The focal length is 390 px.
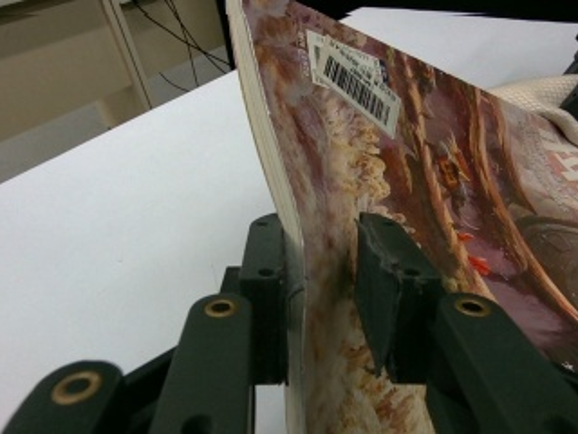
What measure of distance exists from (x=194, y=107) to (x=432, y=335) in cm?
39.5

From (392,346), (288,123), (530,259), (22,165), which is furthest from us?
(22,165)

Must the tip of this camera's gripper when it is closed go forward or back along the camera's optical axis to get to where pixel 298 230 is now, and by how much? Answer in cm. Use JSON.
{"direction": "back", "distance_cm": 2.5}

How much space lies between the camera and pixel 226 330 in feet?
0.206

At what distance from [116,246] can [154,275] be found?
1.78 inches

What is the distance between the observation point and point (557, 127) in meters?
0.255

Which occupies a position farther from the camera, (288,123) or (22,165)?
(22,165)

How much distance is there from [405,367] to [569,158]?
0.771ft

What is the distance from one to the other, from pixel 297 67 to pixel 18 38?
1379 millimetres

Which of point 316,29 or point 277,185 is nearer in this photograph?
point 277,185

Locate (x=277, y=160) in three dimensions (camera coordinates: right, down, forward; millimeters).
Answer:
(-3, -13, 92)

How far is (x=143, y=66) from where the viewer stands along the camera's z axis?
4.522ft

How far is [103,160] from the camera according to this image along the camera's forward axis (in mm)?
355

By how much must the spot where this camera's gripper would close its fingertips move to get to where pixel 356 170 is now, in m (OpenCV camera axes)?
(0.011, -0.022, 0.007)

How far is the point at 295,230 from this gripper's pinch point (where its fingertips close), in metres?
0.027

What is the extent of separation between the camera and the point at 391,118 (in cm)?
14.6

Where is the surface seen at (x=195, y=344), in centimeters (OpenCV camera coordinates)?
(-1.4, 1.9, 5.9)

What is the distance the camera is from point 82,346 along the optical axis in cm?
20.2

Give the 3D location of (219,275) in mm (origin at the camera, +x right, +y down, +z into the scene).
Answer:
(-40, 34, 225)

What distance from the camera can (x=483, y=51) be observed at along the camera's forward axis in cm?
43.8

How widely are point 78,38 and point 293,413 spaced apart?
1.439 meters

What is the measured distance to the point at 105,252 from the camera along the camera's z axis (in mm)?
256

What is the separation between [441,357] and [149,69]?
1530 mm

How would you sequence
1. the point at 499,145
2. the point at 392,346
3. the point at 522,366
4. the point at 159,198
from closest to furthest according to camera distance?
the point at 522,366, the point at 392,346, the point at 499,145, the point at 159,198

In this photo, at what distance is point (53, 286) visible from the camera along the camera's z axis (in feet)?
0.784

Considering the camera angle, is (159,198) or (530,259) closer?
(530,259)

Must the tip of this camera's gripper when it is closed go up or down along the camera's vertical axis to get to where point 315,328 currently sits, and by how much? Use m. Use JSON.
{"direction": "down", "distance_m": 0.018}
